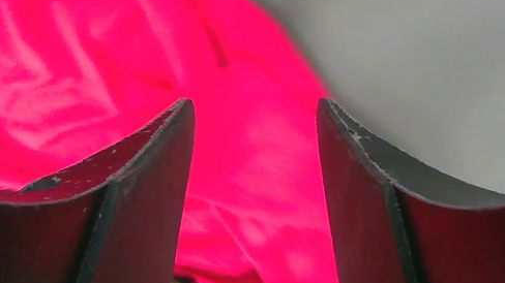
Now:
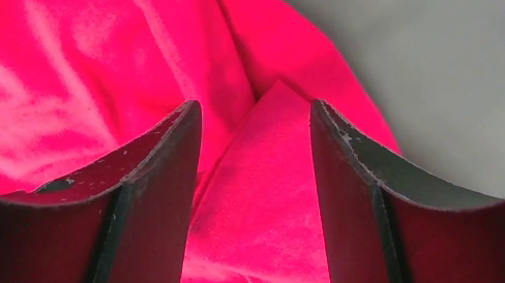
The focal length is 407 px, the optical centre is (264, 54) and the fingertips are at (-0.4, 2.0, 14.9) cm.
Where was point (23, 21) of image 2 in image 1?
[50, 17]
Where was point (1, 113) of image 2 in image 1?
[27, 92]
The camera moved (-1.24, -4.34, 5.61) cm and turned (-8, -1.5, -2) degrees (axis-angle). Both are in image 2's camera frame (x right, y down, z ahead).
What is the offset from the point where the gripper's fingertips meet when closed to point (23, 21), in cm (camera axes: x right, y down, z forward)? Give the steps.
Match in image 1: (50, 17)
Lens distortion: small
Without the rotation = (50, 17) rotated by (8, 1.5, 2) degrees = (61, -48)
Disparity in y = -48 - 21 = -69 px
Pixels from centre = -48 - 54 = -102 px
Depth = (focal length × move down - pixels from centre × move ahead) / disparity = (407 × (-4.34) - (-102) × 5.61) / (-69) = (-1766.38 - (-572.22)) / (-69) = -1194.16 / (-69) = 17.3 cm
Right of the camera ≈ -10.4 cm
Down from the camera ≈ -1.4 cm
Offset = (right, down, depth) - fingertips = (-10.4, -1.4, 17.3) - (-0.4, 2.0, 14.9) = (-10.0, -3.4, 2.4) cm
Between the fingers? no
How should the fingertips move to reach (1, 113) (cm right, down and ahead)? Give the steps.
Match in image 1: (27, 92)
Lens distortion: small
Without the rotation = (27, 92) rotated by (8, 1.5, 2) degrees = (41, 27)
Disparity in y = 27 - 113 = -86 px
Pixels from centre = 27 - 54 = -27 px
Depth = (focal length × move down - pixels from centre × move ahead) / disparity = (407 × (-4.34) - (-27) × 5.61) / (-86) = (-1766.38 - (-151.47)) / (-86) = -1614.91 / (-86) = 18.8 cm
Right of the camera ≈ -12.3 cm
Down from the camera ≈ 2.8 cm
Offset = (right, down, depth) - fingertips = (-12.3, 2.8, 18.8) - (-0.4, 2.0, 14.9) = (-11.9, 0.8, 3.9) cm
Between the fingers? no
